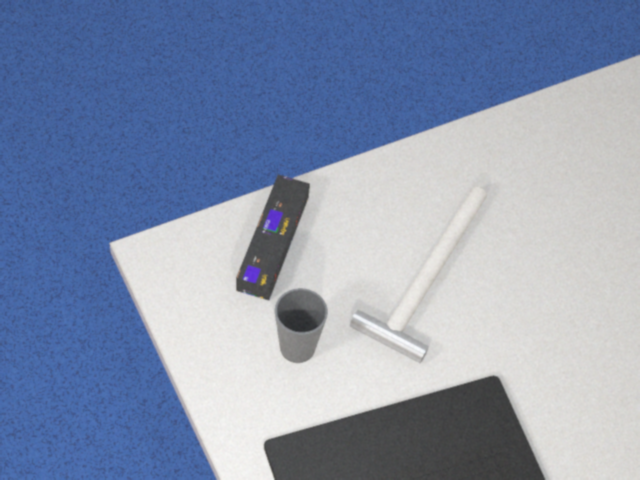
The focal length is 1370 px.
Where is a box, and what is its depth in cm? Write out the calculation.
Position in the image: (272, 237)
Edge pixels: (255, 230), (290, 244)
Size in the image = sqrt((290 - 255)^2 + (244 - 230)^2) = 38 px
True size ≈ 5.4 cm
Depth = focal length * true size / size in the image = 1370 * 5.4 / 38 = 194.7 cm
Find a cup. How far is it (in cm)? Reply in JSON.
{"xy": [300, 318], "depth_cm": 185.8}
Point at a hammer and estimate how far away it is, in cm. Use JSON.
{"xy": [420, 287], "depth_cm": 191.0}
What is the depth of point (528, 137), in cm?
209.9
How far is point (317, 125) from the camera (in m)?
3.241
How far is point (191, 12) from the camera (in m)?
3.410
